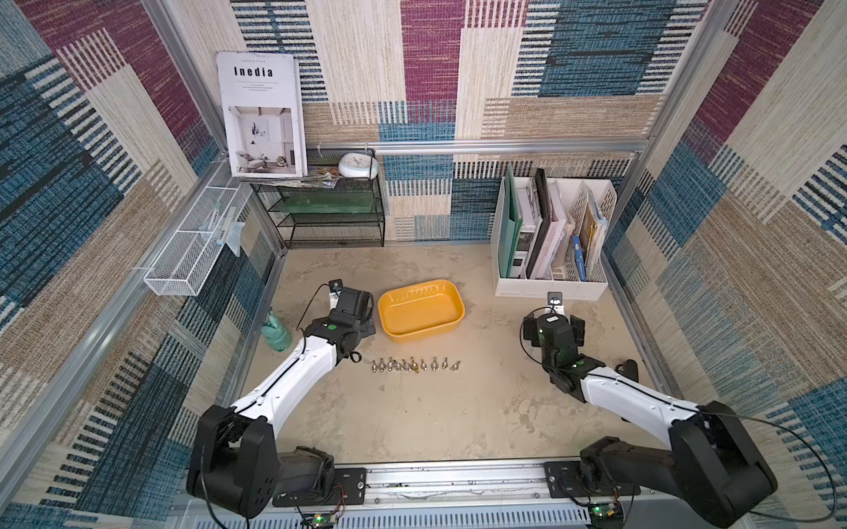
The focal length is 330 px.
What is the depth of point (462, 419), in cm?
85.2
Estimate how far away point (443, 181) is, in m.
1.084
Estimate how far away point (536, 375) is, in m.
0.918
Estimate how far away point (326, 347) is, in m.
0.570
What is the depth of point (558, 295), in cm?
77.2
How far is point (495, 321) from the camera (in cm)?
102.6
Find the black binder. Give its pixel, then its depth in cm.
(540, 174), 97.0 cm
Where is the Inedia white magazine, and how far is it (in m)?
(266, 128), 0.795 m
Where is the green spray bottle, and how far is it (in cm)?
(279, 339), 92.9 cm
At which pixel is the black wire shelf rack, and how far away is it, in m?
(303, 209), 0.939 m
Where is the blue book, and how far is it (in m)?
(579, 255), 0.968 m
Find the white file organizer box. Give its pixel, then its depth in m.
(549, 235), 0.881 m
